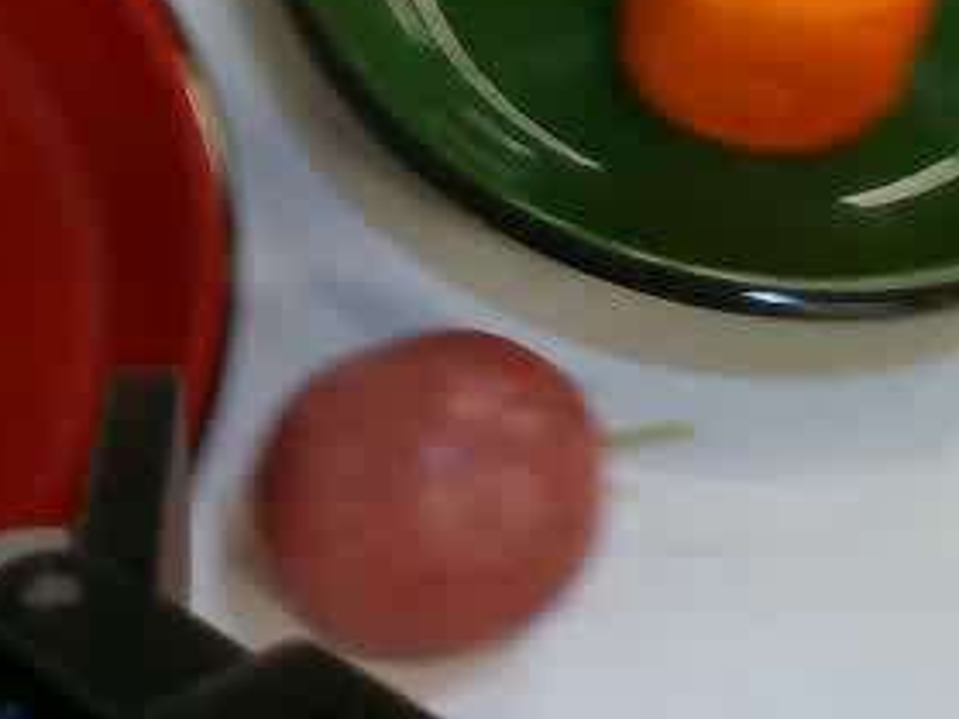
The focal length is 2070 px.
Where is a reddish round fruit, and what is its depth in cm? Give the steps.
Position in the image: (427, 490)
Opposite edges: (270, 550), (599, 440)
Size in pixels = sqrt((599 - 270)^2 + (550 - 440)^2) = 347 px
True size: about 6.3 cm
Distance from the camera = focal length * true size / size in pixels = 2070 * 6.3 / 347 = 37.6 cm
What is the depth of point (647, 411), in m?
0.421
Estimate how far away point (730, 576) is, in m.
0.404
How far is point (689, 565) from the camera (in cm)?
40.5
